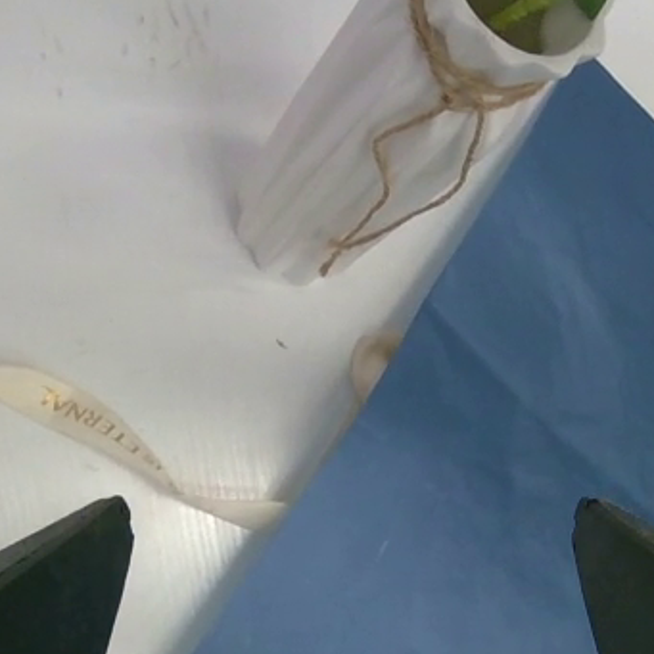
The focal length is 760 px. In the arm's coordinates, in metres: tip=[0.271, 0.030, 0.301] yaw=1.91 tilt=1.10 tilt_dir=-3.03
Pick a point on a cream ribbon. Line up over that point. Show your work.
Cream ribbon: at (52, 403)
Where the gripper would land: (140, 541)
Gap right in the picture ≈ -0.049 m
Gap up in the picture ≈ 0.071 m
Picture right, in the arm's axes = (cos(yaw), sin(yaw)) = (cos(1.91), sin(1.91)) = (-0.333, 0.943)
Picture up, in the arm's axes = (-sin(yaw), cos(yaw)) = (-0.943, -0.333)
Move = gap right × picture right + gap up × picture up = -0.049 × (-0.333, 0.943) + 0.071 × (-0.943, -0.333) = (-0.051, -0.070) m
Target = tip + move = (0.271, 0.030) + (-0.051, -0.070) = (0.220, -0.040) m
Distance to move = √((-0.051)² + (-0.070)²) = 0.087 m
Already lined up (within 0.02 m)? 0.087 ≥ 0.02, so no
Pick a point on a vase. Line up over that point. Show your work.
Vase: at (415, 91)
Where the gripper would land: (140, 541)
Gap right in the picture ≈ 0.059 m
Gap up in the picture ≈ 0.156 m
Picture right, in the arm's axes = (cos(yaw), sin(yaw)) = (cos(1.91), sin(1.91)) = (-0.333, 0.943)
Picture up, in the arm's axes = (-sin(yaw), cos(yaw)) = (-0.943, -0.333)
Move = gap right × picture right + gap up × picture up = 0.059 × (-0.333, 0.943) + 0.156 × (-0.943, -0.333) = (-0.167, 0.004) m
Target = tip + move = (0.271, 0.030) + (-0.167, 0.004) = (0.104, 0.034) m
Distance to move = √((-0.167)² + 0.004²) = 0.167 m
Already lined up (within 0.02 m)? 0.167 ≥ 0.02, so no
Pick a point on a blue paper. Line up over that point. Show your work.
Blue paper: at (614, 346)
Where the gripper would land: (140, 541)
Gap right in the picture ≈ 0.327 m
Gap up in the picture ≈ 0.142 m
Picture right, in the arm's axes = (cos(yaw), sin(yaw)) = (cos(1.91), sin(1.91)) = (-0.333, 0.943)
Picture up, in the arm's axes = (-sin(yaw), cos(yaw)) = (-0.943, -0.333)
Move = gap right × picture right + gap up × picture up = 0.327 × (-0.333, 0.943) + 0.142 × (-0.943, -0.333) = (-0.243, 0.261) m
Target = tip + move = (0.271, 0.030) + (-0.243, 0.261) = (0.028, 0.291) m
Distance to move = √((-0.243)² + 0.261²) = 0.357 m
Already lined up (within 0.02 m)? 0.357 ≥ 0.02, so no
